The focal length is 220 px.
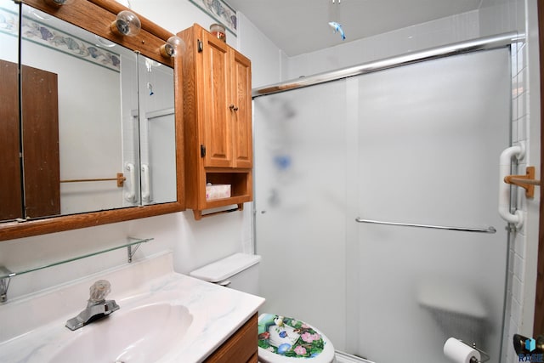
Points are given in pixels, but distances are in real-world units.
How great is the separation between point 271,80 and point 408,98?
122cm

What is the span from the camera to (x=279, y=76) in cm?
220

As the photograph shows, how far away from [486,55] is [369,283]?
4.59 feet

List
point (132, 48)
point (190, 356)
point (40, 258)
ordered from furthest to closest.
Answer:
point (132, 48), point (40, 258), point (190, 356)

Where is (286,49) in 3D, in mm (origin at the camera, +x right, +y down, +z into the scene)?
(139, -1307, 2201)

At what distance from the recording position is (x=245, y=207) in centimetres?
170

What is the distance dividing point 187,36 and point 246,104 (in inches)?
18.0

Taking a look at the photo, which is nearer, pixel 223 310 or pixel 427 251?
pixel 223 310

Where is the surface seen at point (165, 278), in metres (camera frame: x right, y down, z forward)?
(-0.50, 0.46, 1.05)

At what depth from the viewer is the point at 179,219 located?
119 cm

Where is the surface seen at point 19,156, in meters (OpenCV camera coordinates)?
(-0.76, -0.07, 0.67)

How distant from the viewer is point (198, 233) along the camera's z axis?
4.26 feet

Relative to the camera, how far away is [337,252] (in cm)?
152

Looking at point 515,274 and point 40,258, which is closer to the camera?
point 40,258

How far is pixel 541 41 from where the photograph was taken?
462 millimetres

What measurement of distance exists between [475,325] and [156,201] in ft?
5.78

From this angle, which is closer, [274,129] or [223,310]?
[223,310]

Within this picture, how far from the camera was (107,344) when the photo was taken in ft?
2.41

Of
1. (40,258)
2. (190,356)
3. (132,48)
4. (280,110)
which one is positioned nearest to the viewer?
(190,356)

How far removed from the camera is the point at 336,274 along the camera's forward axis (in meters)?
1.53

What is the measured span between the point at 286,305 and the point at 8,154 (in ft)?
5.71

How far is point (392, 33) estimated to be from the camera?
1.92 metres

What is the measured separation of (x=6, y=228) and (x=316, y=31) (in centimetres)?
222
